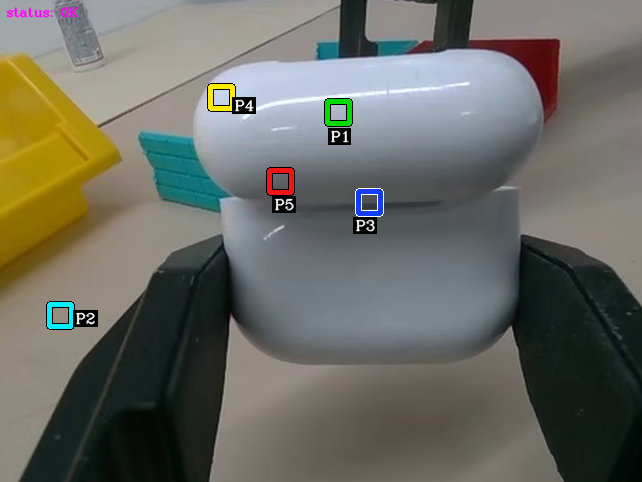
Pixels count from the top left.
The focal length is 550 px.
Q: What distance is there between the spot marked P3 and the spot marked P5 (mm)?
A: 14mm
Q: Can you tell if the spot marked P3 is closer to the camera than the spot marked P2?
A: yep
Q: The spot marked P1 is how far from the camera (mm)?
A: 73mm
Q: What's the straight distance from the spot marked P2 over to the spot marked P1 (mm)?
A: 154mm
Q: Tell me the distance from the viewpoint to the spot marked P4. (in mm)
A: 76mm
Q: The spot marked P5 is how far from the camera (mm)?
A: 76mm
